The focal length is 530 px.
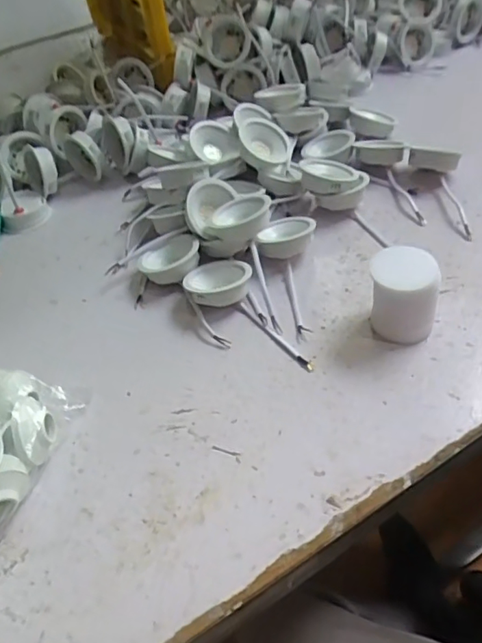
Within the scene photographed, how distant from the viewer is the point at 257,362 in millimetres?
502

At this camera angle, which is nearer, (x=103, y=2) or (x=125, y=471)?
(x=125, y=471)

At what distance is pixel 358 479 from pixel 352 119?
0.54 metres

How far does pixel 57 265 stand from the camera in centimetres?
64.5

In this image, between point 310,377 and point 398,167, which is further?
point 398,167

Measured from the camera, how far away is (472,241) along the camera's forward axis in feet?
1.94

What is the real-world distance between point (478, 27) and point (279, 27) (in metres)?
0.38

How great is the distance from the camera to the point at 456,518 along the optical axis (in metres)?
0.89

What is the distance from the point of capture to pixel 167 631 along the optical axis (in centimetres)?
35.5

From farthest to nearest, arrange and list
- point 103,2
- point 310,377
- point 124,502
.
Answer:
point 103,2
point 310,377
point 124,502

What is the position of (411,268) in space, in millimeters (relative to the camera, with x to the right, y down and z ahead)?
(150, -46, 466)

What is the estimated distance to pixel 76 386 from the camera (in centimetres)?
50.2

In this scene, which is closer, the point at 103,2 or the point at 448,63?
the point at 448,63

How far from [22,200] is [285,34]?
1.552ft

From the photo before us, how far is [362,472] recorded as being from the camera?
41.7cm

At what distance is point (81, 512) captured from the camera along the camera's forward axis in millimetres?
421

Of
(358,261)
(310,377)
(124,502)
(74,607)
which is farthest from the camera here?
(358,261)

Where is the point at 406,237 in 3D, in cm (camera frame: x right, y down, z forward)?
(18.9, -9.6, 60.9)

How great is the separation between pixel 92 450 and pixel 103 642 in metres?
0.15

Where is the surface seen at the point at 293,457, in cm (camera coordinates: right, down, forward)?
(4.3, 11.1, 43.2)

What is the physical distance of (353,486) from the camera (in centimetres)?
41.0

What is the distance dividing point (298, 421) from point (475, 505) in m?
0.60

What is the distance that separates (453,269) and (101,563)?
44.1 centimetres
